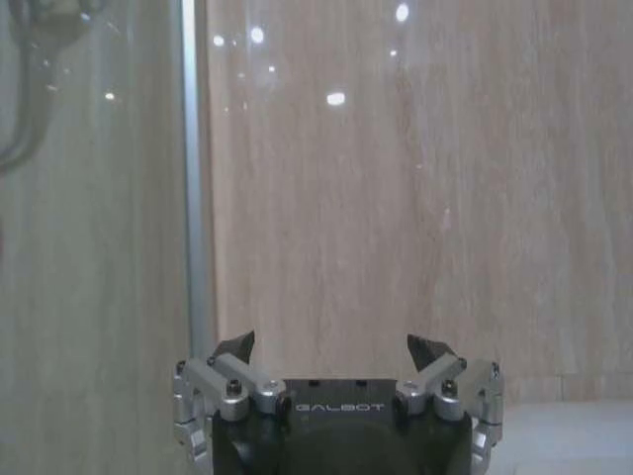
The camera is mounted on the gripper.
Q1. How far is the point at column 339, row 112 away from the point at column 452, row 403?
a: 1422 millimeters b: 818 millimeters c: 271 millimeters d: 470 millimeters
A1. d

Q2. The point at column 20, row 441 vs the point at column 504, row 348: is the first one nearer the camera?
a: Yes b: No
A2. b

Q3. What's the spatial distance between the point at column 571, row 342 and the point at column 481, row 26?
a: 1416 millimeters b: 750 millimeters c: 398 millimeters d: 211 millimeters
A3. c

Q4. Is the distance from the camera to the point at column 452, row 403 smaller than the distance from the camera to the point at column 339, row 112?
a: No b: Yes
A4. b

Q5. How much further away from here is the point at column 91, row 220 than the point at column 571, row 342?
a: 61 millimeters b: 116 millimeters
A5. b

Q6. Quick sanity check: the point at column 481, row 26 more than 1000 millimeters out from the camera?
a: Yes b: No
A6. b

